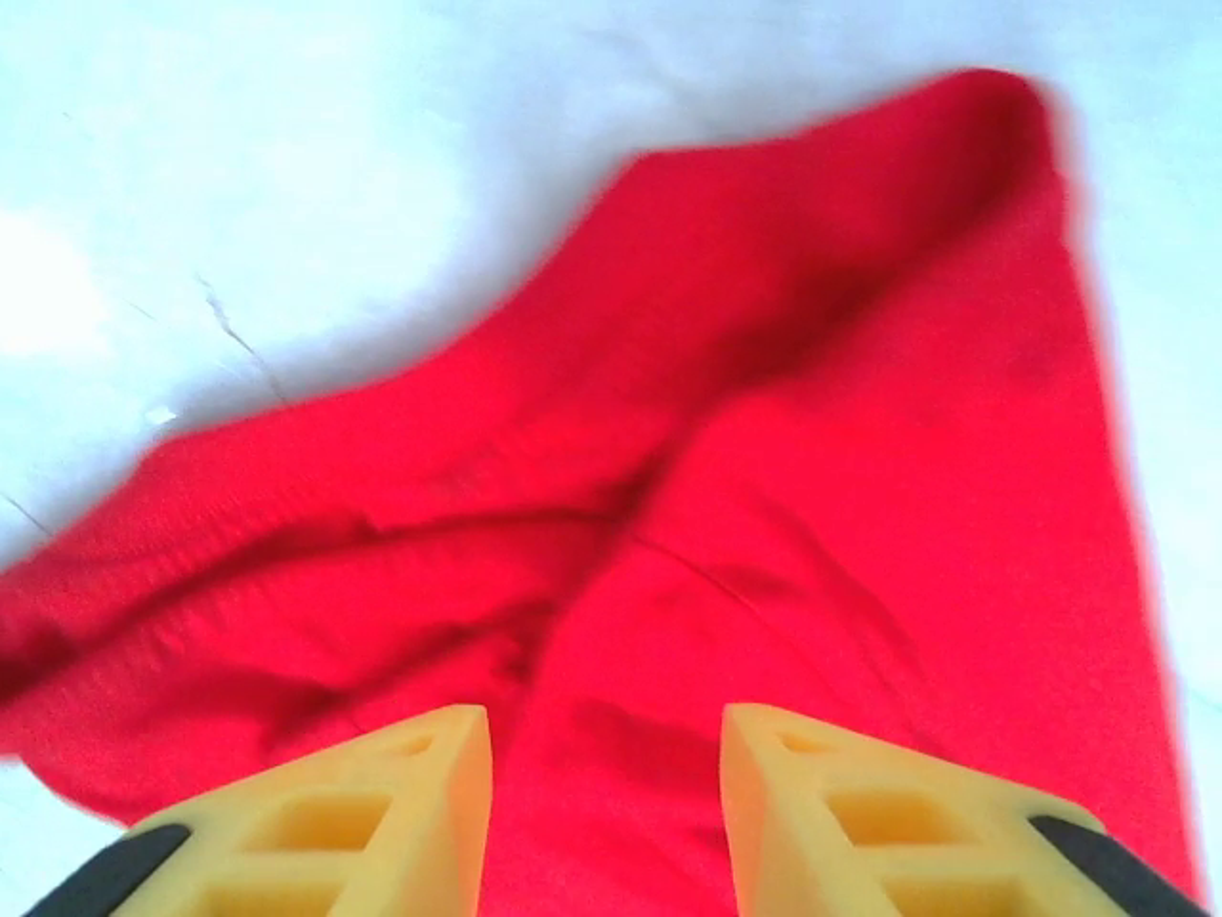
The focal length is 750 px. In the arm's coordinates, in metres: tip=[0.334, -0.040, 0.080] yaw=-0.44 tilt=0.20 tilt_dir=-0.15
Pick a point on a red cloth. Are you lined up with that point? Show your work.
Red cloth: pixel (770, 449)
Spot straight below the gripper: (546, 533)
Offset right in the picture ~ 0.043 m
Offset up in the picture ~ 0.015 m
Picture right, in the arm's axes = (cos(yaw), sin(yaw)) = (cos(-0.44), sin(-0.44)) = (0.905, -0.426)
Picture up, in the arm's axes = (-sin(yaw), cos(yaw)) = (0.426, 0.905)
Move = offset right * picture right + offset up * picture up = 0.043 * (0.905, -0.426) + 0.015 * (0.426, 0.905) = (0.045, -0.005) m
Goal = tip + move = (0.334, -0.040) + (0.045, -0.005) = (0.379, -0.045) m
Length of the move = sqrt(0.045**2 + (-0.005)**2) = 0.045 m
Lined up (within 0.02 m)? 0.045 >= 0.02, so no
